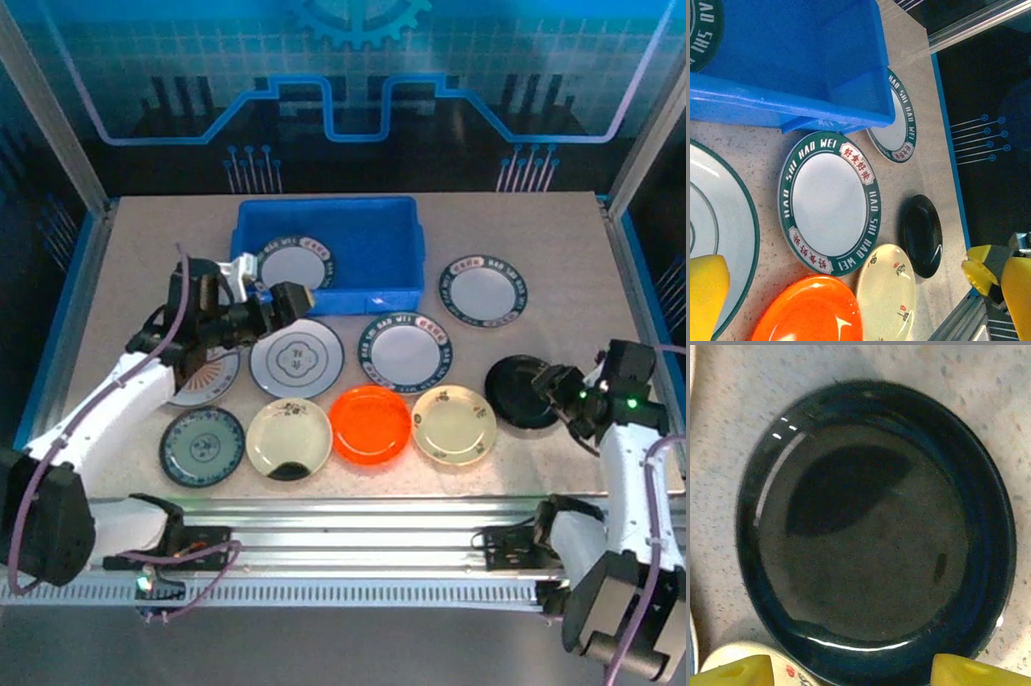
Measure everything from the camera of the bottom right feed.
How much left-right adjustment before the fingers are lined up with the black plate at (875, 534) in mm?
Probably 12 mm right.
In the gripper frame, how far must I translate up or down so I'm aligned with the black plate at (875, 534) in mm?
Should be 8 mm up.
